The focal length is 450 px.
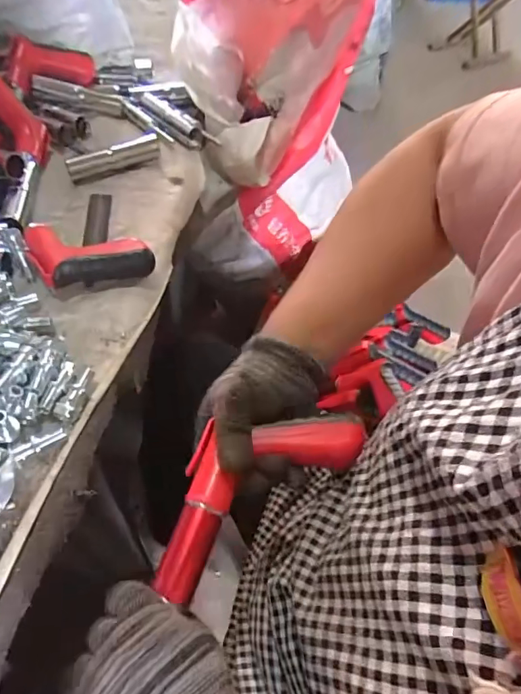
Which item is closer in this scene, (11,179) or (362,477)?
(362,477)

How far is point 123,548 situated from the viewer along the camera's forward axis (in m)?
0.865

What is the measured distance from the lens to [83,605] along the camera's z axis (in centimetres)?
78.6

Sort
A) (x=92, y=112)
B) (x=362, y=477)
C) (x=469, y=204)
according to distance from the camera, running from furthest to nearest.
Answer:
(x=92, y=112), (x=469, y=204), (x=362, y=477)

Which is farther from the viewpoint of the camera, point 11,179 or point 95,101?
point 95,101

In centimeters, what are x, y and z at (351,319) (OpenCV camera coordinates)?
(6.5, -1.3, 35.9)

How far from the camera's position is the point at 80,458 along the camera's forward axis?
349mm

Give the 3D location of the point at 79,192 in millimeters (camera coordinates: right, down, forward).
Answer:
(-241, -187, 593)

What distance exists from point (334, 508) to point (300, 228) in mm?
594

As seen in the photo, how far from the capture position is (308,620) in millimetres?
253

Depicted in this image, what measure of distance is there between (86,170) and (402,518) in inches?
22.67

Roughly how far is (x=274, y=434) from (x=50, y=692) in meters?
0.689

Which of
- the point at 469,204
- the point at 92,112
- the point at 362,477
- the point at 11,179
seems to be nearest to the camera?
the point at 362,477

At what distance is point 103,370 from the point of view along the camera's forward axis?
1.332ft

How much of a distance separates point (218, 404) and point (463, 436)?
0.157 meters

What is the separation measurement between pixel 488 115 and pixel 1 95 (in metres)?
0.580

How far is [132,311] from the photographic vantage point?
1.523ft

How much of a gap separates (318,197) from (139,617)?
745mm

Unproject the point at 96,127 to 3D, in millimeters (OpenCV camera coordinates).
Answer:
(-259, -316, 713)

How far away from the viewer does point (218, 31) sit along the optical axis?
2.641 feet

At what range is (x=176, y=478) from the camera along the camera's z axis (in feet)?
3.155

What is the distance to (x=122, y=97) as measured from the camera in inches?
29.93
